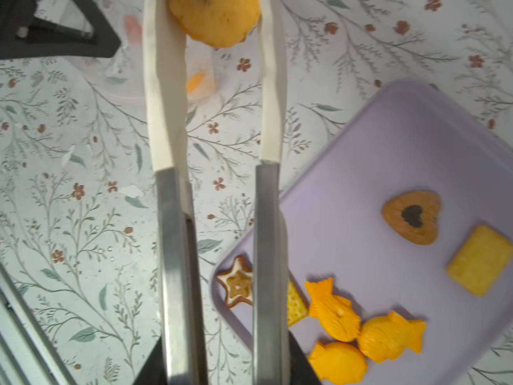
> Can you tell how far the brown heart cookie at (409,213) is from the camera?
About 27.2 cm
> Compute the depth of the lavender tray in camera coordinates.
About 28.9 cm
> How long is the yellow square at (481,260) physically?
About 5.7 cm
